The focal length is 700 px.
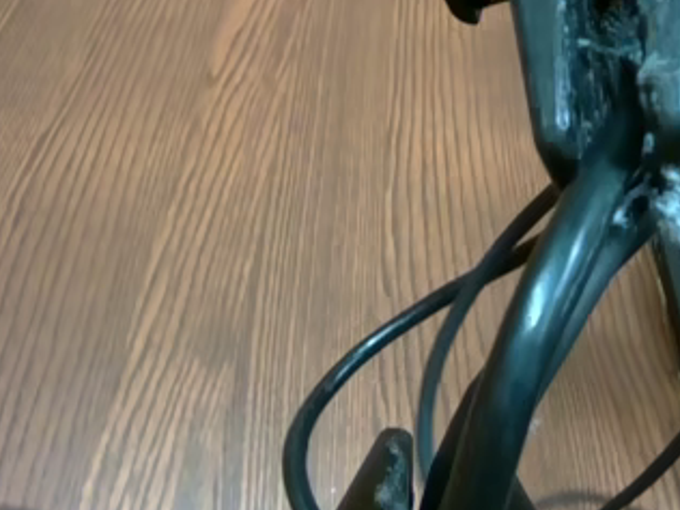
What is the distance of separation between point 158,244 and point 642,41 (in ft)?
1.626

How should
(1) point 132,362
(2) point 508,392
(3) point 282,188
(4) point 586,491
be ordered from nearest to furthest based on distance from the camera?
1. (2) point 508,392
2. (4) point 586,491
3. (1) point 132,362
4. (3) point 282,188

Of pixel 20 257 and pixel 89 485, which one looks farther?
pixel 20 257

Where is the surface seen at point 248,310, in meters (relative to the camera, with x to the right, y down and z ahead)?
(-0.059, 0.037, 0.492)

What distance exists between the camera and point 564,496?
40.0 cm

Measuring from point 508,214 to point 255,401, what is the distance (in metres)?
0.230

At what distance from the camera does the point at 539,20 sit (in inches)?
2.63

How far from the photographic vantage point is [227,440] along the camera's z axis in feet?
1.440

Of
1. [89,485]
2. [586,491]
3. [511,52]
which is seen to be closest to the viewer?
[586,491]

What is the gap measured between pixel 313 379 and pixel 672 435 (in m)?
0.228

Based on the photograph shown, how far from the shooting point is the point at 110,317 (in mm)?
497

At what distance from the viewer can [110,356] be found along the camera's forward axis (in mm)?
480

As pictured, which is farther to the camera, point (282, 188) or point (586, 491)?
point (282, 188)

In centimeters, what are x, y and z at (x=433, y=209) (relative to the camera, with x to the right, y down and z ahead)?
(7.3, -3.5, 53.4)

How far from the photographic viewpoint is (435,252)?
51.0 centimetres

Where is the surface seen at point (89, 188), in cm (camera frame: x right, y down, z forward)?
(-18.8, -5.2, 56.8)

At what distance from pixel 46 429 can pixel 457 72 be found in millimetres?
428

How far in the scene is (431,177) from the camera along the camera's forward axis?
55.4cm

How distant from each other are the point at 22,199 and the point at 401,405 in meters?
0.331

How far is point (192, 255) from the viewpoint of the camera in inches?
20.64

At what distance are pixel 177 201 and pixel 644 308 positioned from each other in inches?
13.94

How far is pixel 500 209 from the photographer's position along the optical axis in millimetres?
530

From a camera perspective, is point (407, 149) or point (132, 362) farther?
point (407, 149)
